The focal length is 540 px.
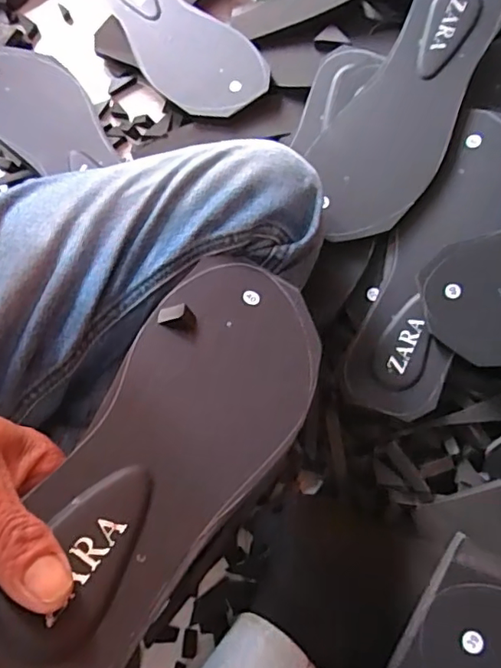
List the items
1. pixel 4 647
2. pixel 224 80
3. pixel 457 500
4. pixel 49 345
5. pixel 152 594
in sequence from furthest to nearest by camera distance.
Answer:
1. pixel 224 80
2. pixel 457 500
3. pixel 49 345
4. pixel 152 594
5. pixel 4 647

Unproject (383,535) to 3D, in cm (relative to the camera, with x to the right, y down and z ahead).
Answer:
(9.6, 14.5, 40.7)

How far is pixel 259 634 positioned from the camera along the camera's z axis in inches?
14.14

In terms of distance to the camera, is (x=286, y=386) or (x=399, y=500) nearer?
(x=286, y=386)

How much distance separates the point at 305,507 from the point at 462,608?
0.139 metres

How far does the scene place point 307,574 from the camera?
0.412 m

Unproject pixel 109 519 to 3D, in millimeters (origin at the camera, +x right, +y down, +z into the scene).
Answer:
(-59, 78, 233)

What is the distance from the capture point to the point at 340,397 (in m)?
0.441

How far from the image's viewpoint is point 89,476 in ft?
0.800

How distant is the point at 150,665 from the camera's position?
40.7cm

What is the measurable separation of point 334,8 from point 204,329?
380mm

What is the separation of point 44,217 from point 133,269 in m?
0.078

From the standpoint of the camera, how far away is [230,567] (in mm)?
426

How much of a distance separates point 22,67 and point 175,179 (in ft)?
1.039

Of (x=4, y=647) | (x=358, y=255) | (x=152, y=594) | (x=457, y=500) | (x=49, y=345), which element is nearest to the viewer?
(x=4, y=647)

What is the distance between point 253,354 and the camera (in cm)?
31.4

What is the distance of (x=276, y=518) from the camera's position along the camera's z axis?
43.8 centimetres

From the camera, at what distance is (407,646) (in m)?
0.320

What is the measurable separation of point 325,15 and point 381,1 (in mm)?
53

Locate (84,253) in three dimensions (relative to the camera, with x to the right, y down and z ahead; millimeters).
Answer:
(-110, -54, 353)

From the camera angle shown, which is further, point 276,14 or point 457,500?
point 276,14

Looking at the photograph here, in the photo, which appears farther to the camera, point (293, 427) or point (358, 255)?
point (358, 255)

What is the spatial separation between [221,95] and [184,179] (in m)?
0.203
